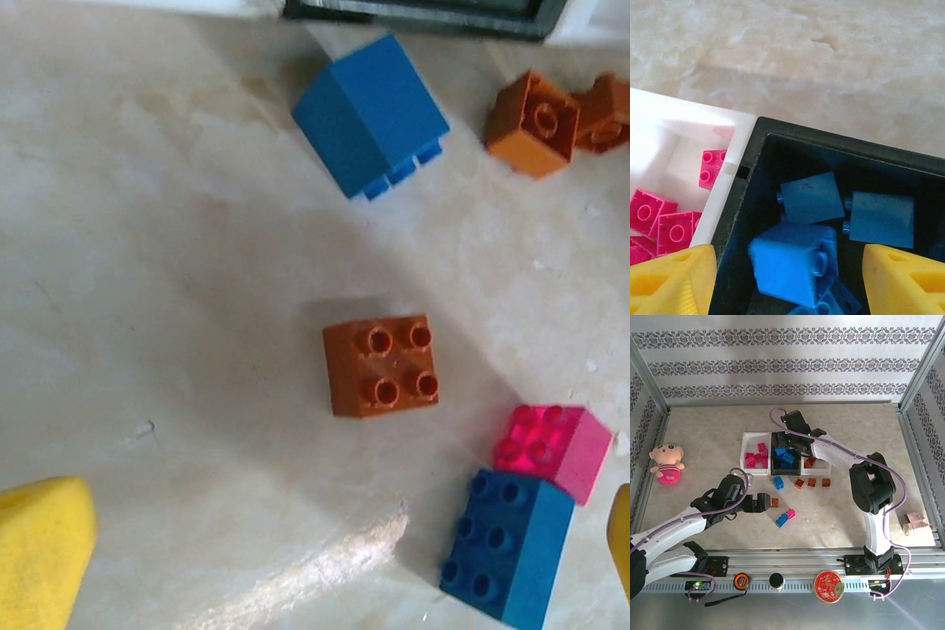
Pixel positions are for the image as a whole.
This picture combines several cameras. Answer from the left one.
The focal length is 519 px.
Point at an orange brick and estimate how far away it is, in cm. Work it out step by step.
Position in the image: (382, 365)
Endpoints: (328, 374), (432, 359)
Size in the image = √((432 − 328)² + (374 − 359)²) = 105 px
Real size ≈ 3.6 cm
Distance from the camera = focal length × real size / size in the image = 519 × 3.6 / 105 = 17.8 cm
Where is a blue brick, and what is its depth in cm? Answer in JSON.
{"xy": [507, 545], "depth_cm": 17.2}
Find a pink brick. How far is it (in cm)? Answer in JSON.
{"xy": [553, 449], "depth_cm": 18.8}
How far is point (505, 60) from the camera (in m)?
0.243
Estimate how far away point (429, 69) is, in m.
0.220
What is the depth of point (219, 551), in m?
0.156
